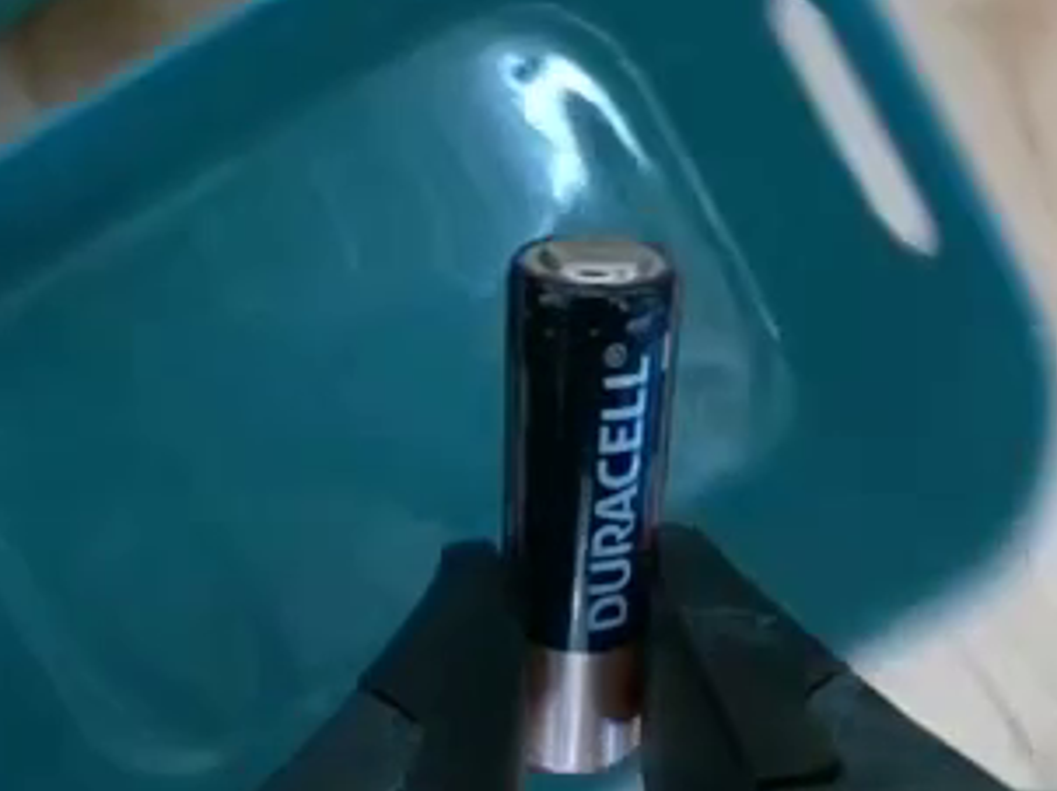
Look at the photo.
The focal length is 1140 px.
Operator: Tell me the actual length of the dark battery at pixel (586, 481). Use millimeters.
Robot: Around 45 millimeters long.
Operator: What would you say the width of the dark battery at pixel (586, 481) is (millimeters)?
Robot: Just about 12 millimeters.
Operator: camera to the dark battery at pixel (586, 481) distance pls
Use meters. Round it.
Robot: 0.09 meters.
